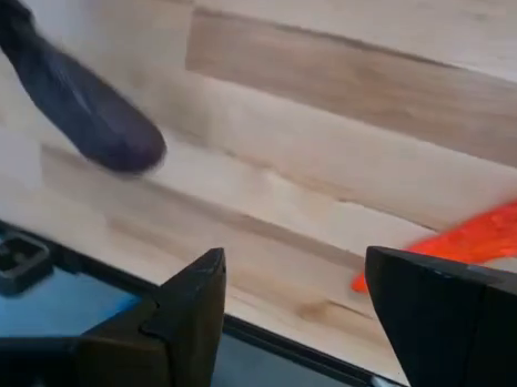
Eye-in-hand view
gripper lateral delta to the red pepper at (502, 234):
right 0.125 metres
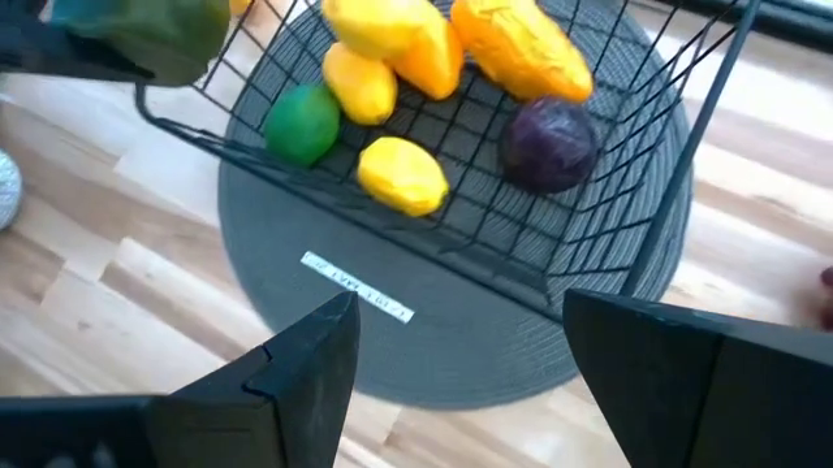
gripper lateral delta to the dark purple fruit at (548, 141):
right 0.067 metres
